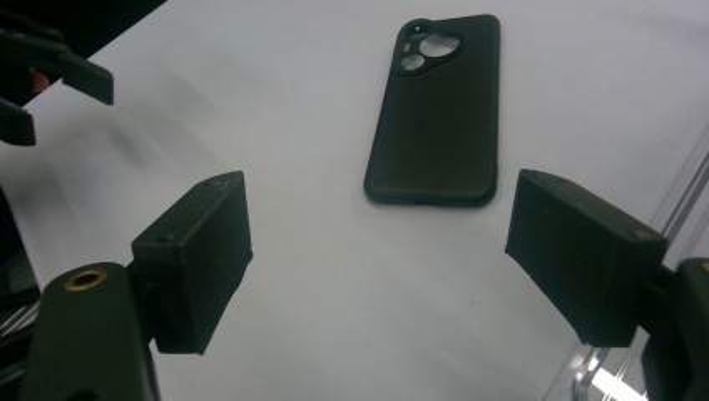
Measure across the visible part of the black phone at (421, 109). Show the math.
Real size ≈ 7.5 cm
Edges: (381, 109), (497, 111)
Size in pixels = √((497 - 381)² + (111 - 109)²) = 116 px
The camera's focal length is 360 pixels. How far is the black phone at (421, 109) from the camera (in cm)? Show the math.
Depth = focal length × real size / size in pixels = 360 × 7.5 / 116 = 23.3 cm
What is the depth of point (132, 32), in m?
0.470
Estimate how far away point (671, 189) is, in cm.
18.0
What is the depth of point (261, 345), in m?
0.199
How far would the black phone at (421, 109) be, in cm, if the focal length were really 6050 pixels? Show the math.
Depth = focal length × real size / size in pixels = 6050 × 7.5 / 116 = 391.2 cm
